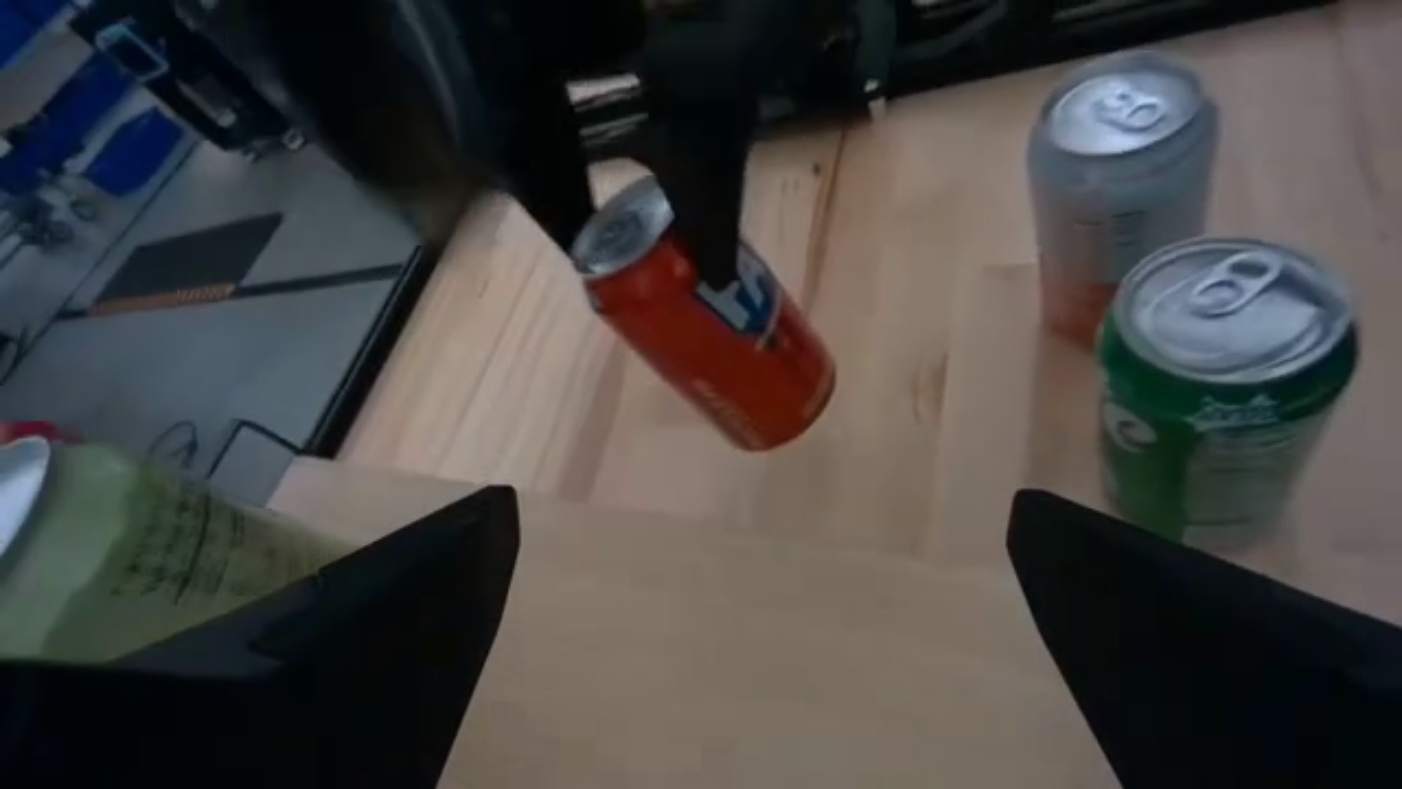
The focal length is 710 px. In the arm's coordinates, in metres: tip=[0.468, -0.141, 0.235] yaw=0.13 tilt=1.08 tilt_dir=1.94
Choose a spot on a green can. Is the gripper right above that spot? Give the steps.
Green can: pixel (1230, 332)
Where the gripper would land: (888, 681)
Offset right in the picture ≈ 0.108 m
Offset up in the picture ≈ 0.086 m
Picture right, in the arm's axes = (cos(yaw), sin(yaw)) = (cos(0.13), sin(0.13)) = (0.992, 0.130)
Picture up, in the arm's axes = (-sin(yaw), cos(yaw)) = (-0.130, 0.992)
Move = offset right × picture right + offset up × picture up = 0.108 × (0.992, 0.130) + 0.086 × (-0.130, 0.992) = (0.096, 0.099) m
New position = tip + move = (0.468, -0.141) + (0.096, 0.099) = (0.564, -0.042) m
Distance to move = √(0.096² + 0.099²) = 0.138 m
Lined up (within 0.02 m)? 0.138 ≥ 0.02, so no
